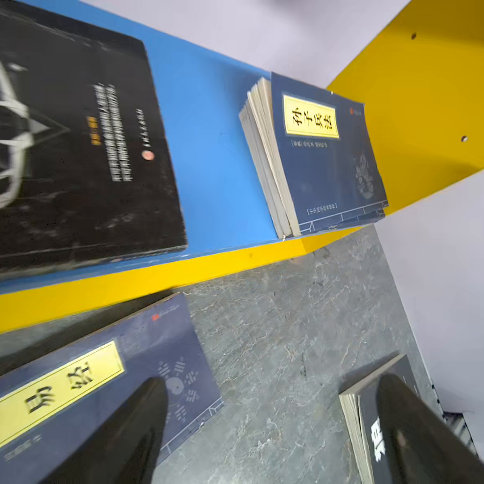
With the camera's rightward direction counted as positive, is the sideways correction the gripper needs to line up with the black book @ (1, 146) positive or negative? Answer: Negative
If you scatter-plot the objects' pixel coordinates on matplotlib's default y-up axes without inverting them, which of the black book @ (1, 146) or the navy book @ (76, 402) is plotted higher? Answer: The navy book
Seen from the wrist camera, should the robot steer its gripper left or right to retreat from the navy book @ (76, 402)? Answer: Right
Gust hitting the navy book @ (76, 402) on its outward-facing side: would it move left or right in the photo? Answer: Right
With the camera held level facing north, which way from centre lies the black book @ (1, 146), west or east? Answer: West
